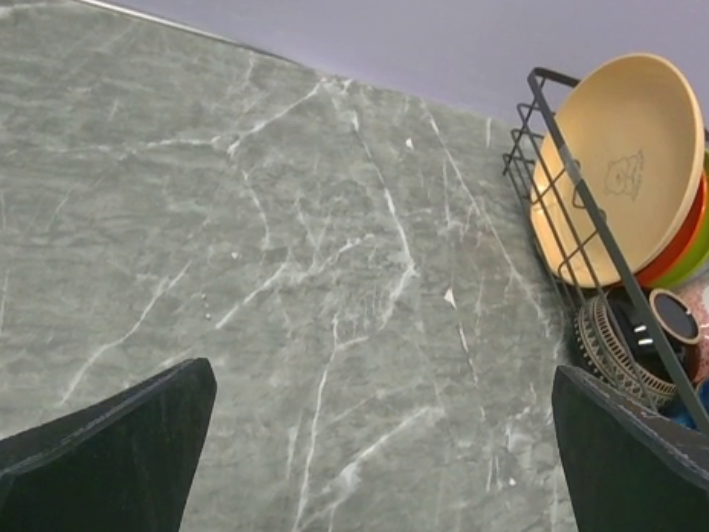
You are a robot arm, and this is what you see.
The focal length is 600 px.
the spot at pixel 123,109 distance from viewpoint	507 mm
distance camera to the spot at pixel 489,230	582 mm
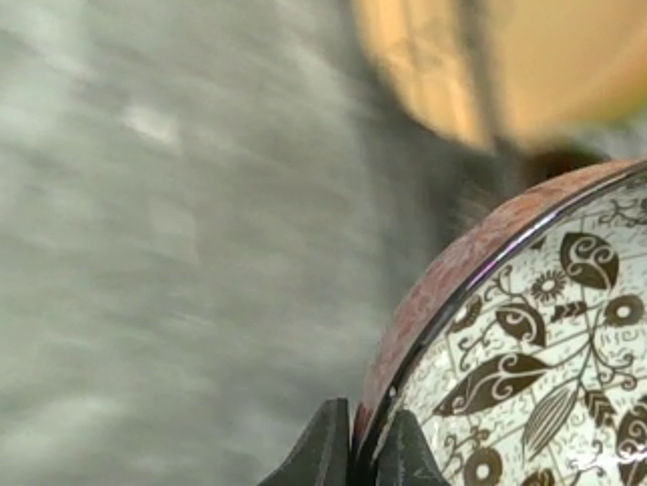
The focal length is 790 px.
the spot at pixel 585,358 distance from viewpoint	174 mm
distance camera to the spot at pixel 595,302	170 mm
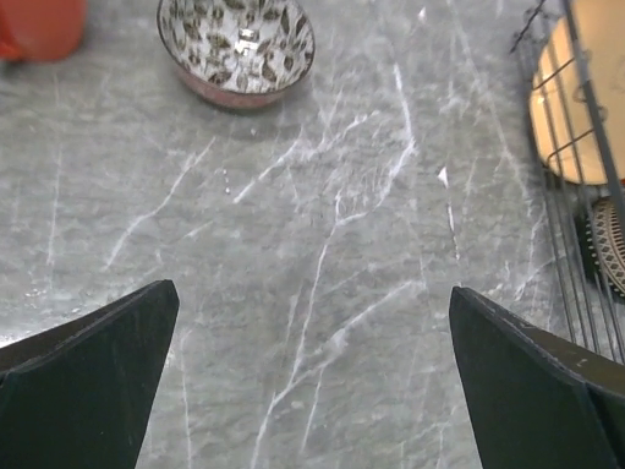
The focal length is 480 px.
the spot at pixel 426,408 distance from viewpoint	357 mm
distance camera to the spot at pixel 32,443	81 mm
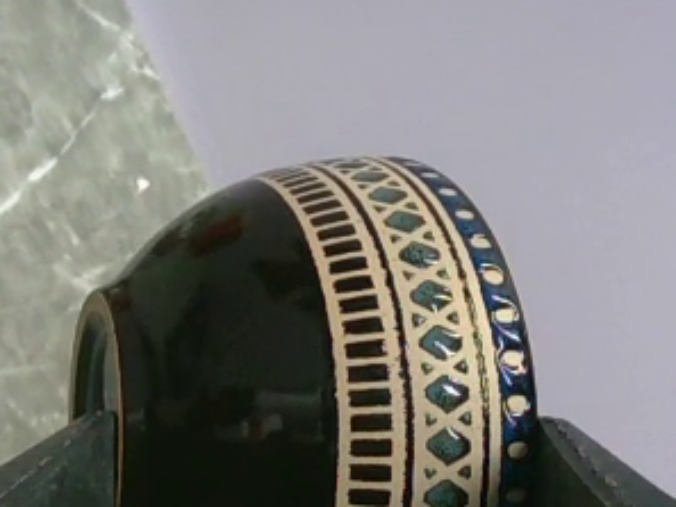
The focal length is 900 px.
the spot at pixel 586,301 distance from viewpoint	651 mm
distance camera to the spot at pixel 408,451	131 mm
